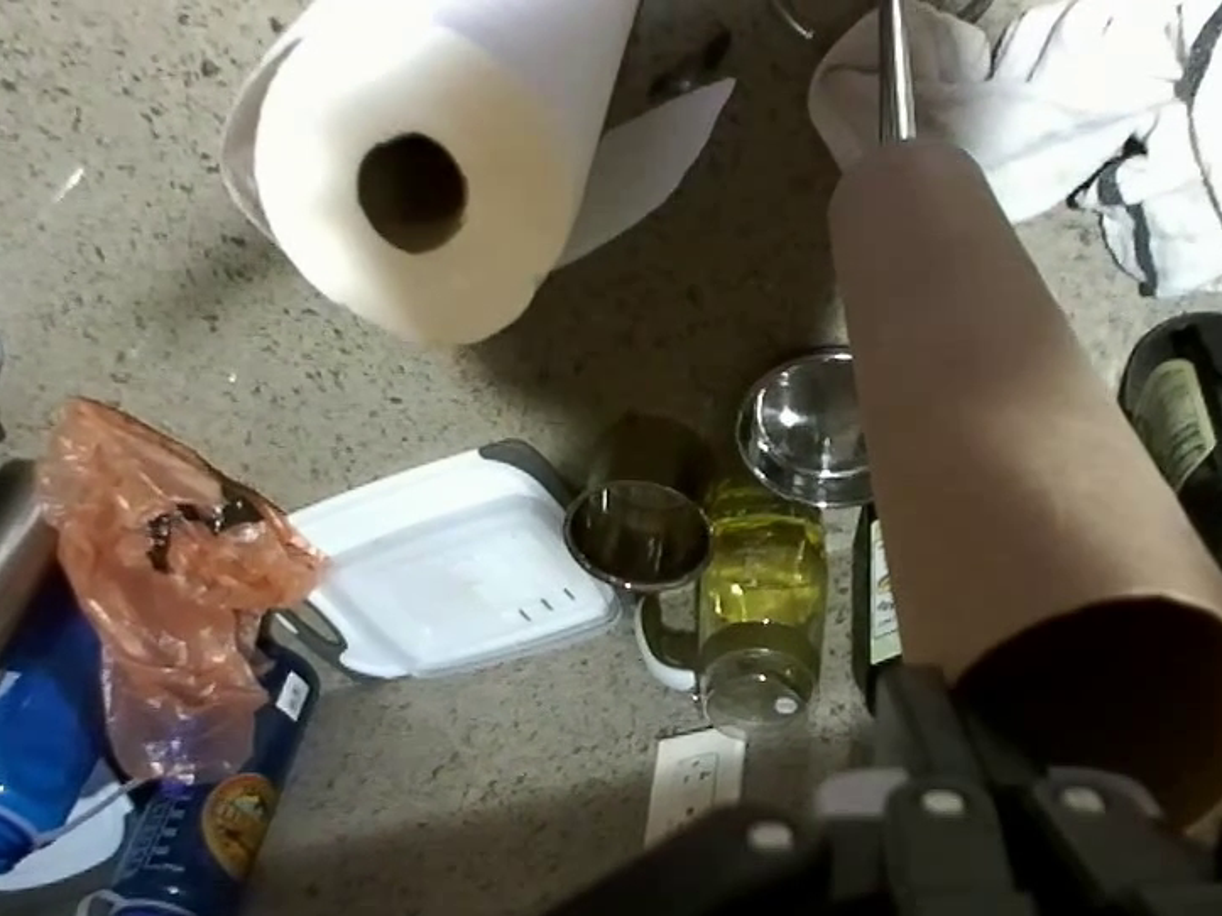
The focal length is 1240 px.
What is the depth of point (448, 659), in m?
1.078
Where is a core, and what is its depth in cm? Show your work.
Pixel: (1004, 423)
Opposite edges: (890, 576), (1131, 429)
Size in pixels = √((1131 - 890)² + (576 - 429)²) = 282 px
Physical size ≈ 4.2 cm
Distance from the camera = focal length × physical size / size in pixels = 1240 × 4.2 / 282 = 18.5 cm
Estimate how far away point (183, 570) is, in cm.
93.4
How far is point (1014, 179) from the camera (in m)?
0.697
